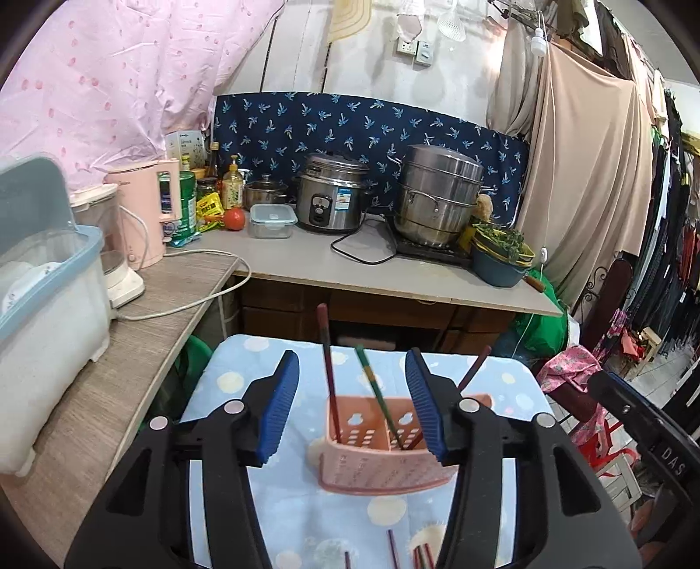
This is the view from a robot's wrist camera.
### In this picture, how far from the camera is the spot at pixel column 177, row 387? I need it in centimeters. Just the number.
53.5

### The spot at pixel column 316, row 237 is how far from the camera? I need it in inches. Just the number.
35.0

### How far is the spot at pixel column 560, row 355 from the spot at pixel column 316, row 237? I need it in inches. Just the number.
43.1

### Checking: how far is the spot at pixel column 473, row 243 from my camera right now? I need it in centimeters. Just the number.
84.7

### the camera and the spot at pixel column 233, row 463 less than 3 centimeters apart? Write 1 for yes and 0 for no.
0

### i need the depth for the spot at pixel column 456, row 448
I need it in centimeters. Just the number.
6.3

